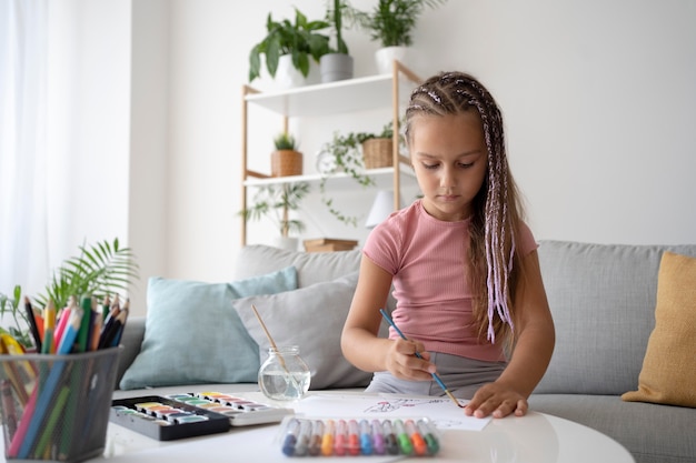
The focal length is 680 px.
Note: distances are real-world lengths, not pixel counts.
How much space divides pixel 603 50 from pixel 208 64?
2007mm

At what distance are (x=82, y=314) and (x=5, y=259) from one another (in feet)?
8.82

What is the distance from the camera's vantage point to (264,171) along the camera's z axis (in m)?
3.48

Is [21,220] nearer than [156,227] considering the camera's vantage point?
Yes

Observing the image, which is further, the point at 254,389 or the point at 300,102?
the point at 300,102

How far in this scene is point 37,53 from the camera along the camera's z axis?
10.5 ft

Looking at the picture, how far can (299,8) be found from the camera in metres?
3.44

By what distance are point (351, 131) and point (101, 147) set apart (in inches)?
52.0

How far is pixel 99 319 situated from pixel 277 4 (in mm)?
3061

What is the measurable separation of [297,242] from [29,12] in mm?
1663

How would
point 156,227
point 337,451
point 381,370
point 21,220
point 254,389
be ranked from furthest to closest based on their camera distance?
point 156,227 > point 21,220 > point 254,389 > point 381,370 > point 337,451

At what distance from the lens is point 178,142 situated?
373 cm

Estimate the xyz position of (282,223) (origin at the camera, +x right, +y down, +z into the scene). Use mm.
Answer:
(-314, -38, 3291)

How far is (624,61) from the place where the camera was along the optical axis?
2758mm

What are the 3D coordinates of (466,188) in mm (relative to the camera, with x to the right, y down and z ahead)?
(214, -78, 1230)

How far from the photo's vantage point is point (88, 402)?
0.69 m

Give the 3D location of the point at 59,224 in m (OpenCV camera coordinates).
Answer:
(-1.47, -0.03, 3.48)

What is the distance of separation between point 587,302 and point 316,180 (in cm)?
147

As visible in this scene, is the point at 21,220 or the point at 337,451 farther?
the point at 21,220

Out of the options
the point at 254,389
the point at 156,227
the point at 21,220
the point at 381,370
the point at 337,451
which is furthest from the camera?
the point at 156,227

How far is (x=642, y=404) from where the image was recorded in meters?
1.67

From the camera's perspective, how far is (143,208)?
3586 millimetres

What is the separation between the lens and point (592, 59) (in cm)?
282
